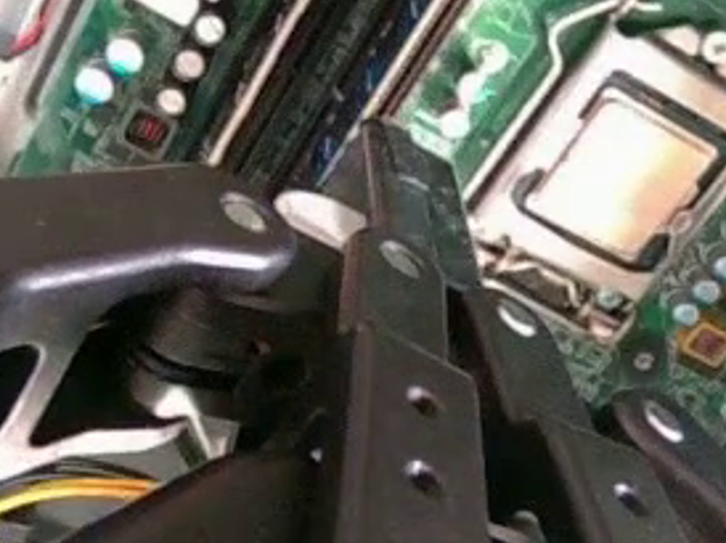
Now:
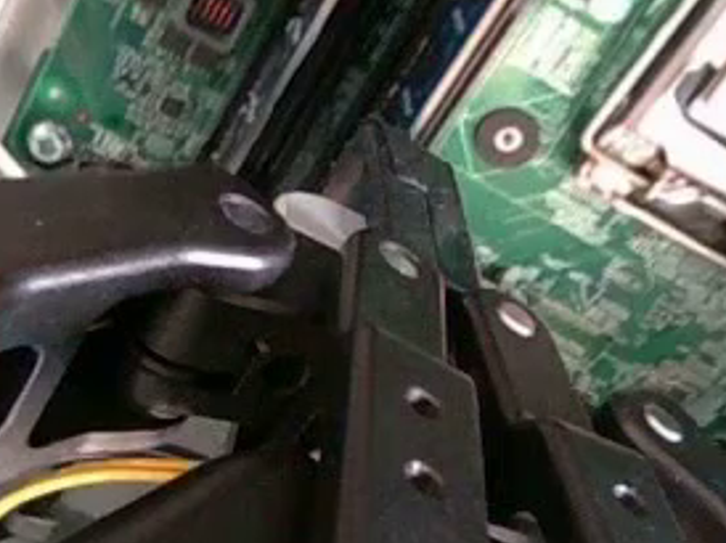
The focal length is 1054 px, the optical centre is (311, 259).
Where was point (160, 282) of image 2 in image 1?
on the gripper
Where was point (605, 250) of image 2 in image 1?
hidden
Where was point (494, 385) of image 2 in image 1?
on the gripper
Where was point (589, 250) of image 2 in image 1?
hidden
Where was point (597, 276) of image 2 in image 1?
hidden
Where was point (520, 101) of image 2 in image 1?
hidden
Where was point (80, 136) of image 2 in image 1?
hidden
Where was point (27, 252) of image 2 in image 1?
on the gripper
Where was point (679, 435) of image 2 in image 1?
on the gripper
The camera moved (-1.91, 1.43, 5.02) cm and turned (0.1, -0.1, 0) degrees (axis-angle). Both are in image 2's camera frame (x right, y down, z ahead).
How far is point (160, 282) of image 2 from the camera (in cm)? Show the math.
Match in image 1: it moves with the camera, so can't triangulate
Depth ≈ 10.7 cm
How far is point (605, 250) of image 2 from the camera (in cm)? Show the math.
Match in image 1: hidden, so can't triangulate
Depth ≈ 20.6 cm
